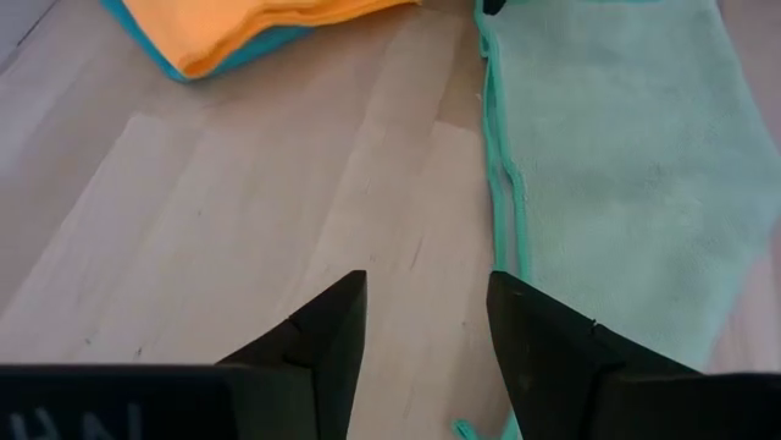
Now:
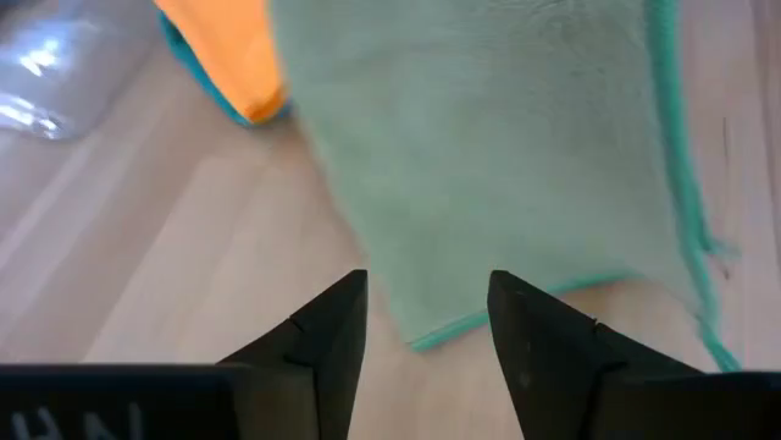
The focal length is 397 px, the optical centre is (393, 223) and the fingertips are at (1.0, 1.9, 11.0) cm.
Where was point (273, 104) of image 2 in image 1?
[212, 56]
